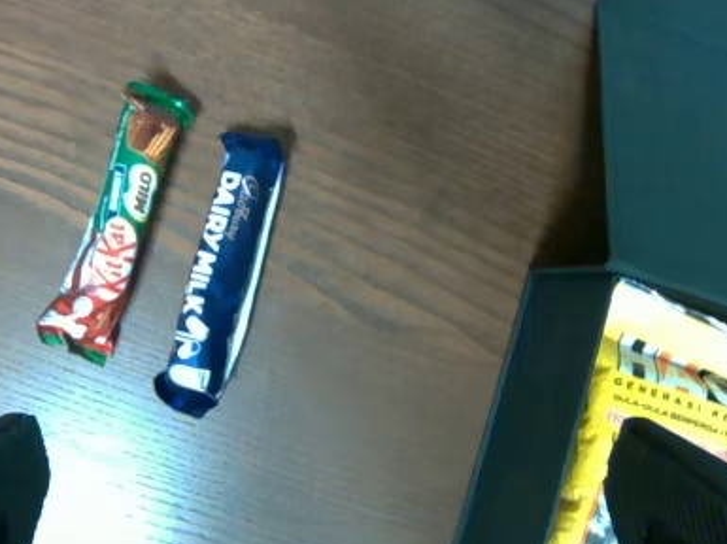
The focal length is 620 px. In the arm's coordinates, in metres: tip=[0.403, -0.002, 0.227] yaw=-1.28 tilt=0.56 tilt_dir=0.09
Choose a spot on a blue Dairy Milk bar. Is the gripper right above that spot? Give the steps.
Blue Dairy Milk bar: pixel (218, 269)
Where the gripper would land: (266, 335)
Error right in the image ≈ -0.025 m
Error up in the image ≈ 0.035 m
Image right, in the arm's axes = (cos(yaw), sin(yaw)) = (cos(-1.28), sin(-1.28)) = (0.287, -0.958)
Image up, in the arm's axes = (-sin(yaw), cos(yaw)) = (0.958, 0.287)
Move = error right * image right + error up * image up = -0.025 * (0.287, -0.958) + 0.035 * (0.958, 0.287) = (0.026, 0.034) m
Target = tip + move = (0.403, -0.002) + (0.026, 0.034) = (0.429, 0.032) m
Length of the move = sqrt(0.026^2 + 0.034^2) = 0.043 m
Lined up (within 0.02 m)? 0.043 >= 0.02, so no
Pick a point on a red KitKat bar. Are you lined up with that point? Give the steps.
Red KitKat bar: pixel (116, 221)
Where the gripper would land: (266, 335)
Error right in the image ≈ -0.075 m
Error up in the image ≈ 0.057 m
Image right, in the arm's axes = (cos(yaw), sin(yaw)) = (cos(-1.28), sin(-1.28)) = (0.287, -0.958)
Image up, in the arm's axes = (-sin(yaw), cos(yaw)) = (0.958, 0.287)
Move = error right * image right + error up * image up = -0.075 * (0.287, -0.958) + 0.057 * (0.958, 0.287) = (0.033, 0.088) m
Target = tip + move = (0.403, -0.002) + (0.033, 0.088) = (0.436, 0.086) m
Length of the move = sqrt(0.033^2 + 0.088^2) = 0.094 m
Lined up (within 0.02 m)? 0.094 >= 0.02, so no
